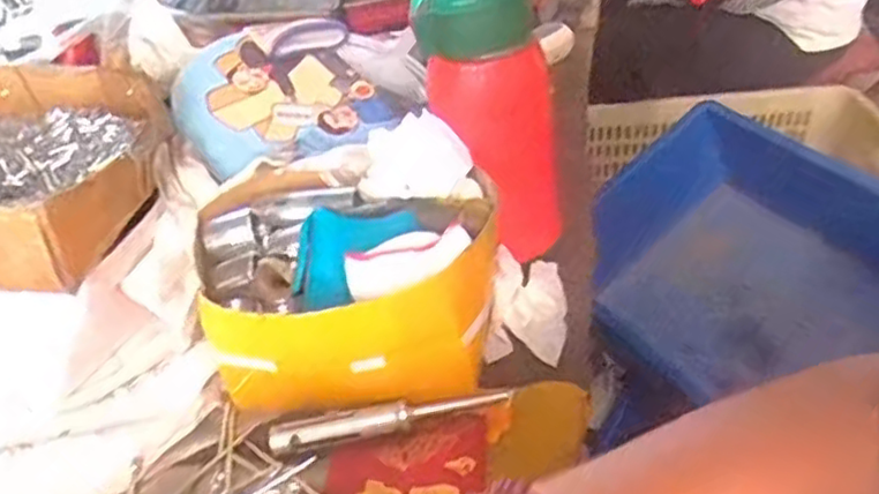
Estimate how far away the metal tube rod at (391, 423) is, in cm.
43.6
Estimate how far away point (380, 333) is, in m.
0.414
